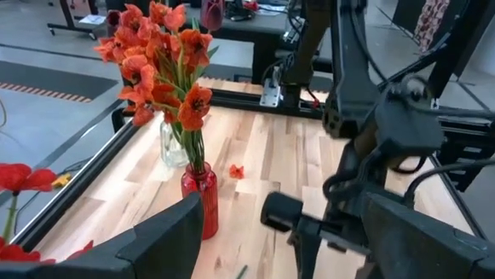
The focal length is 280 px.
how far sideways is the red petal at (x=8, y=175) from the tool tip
left: 0.148 meters
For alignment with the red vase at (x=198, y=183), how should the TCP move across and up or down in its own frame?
left: 0.098 meters, down: 0.112 meters
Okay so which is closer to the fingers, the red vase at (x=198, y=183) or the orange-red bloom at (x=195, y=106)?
the orange-red bloom
